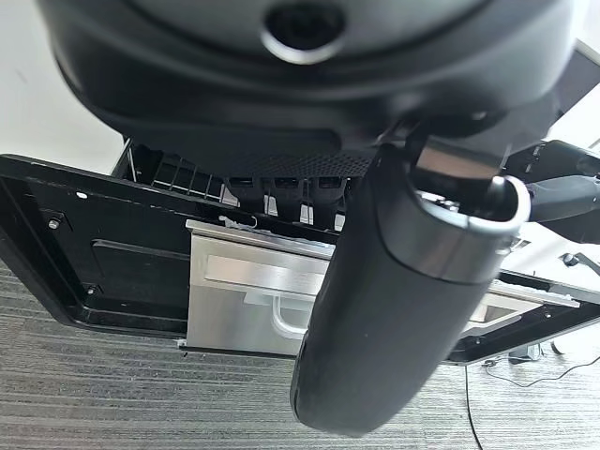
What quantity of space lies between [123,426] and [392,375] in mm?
696

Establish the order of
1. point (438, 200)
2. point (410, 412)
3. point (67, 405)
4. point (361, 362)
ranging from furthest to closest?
point (410, 412) > point (67, 405) > point (361, 362) > point (438, 200)

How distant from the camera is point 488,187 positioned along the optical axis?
60 mm

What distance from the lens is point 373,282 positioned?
69mm

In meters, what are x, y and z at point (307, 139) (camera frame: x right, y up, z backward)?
(-0.001, 0.020, -0.059)

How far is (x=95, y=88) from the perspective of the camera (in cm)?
4.9

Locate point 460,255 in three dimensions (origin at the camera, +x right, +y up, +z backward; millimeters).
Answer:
(30, -4, -59)

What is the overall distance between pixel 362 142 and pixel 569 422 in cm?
140.3

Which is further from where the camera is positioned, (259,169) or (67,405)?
(67,405)

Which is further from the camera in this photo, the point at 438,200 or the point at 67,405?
the point at 67,405

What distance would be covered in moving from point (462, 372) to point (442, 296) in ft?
3.415

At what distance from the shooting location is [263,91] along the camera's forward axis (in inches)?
1.91

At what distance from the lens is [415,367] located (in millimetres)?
80

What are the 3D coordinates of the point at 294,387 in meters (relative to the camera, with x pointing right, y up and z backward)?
(-0.007, -0.059, -0.111)

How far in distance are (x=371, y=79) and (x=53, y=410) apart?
2.554ft

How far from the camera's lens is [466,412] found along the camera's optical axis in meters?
0.835

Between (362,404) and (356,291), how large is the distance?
4.4 centimetres

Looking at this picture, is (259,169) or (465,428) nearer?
(259,169)

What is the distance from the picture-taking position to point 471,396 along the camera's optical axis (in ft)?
2.855

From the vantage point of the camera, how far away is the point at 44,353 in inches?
22.21

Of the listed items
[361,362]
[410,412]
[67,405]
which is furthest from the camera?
[410,412]

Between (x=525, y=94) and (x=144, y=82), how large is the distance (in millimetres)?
66

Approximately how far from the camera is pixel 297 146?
61 mm
